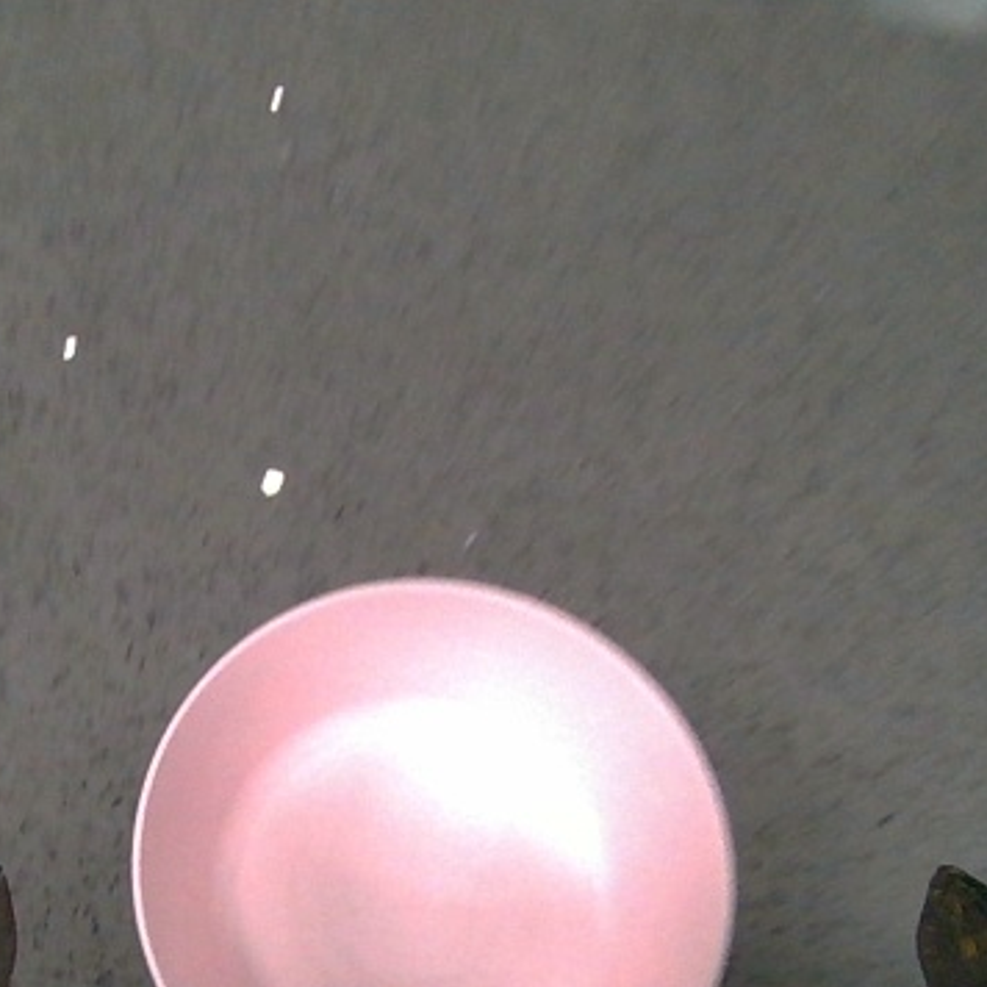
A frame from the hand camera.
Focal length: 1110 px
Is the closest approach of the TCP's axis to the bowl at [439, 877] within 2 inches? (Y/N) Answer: N
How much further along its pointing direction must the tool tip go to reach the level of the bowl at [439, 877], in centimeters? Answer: 12.4 centimeters more.
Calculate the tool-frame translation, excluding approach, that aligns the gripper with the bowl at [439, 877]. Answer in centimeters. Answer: The gripper should go 1.1 centimeters to the right and 10.8 centimeters down.
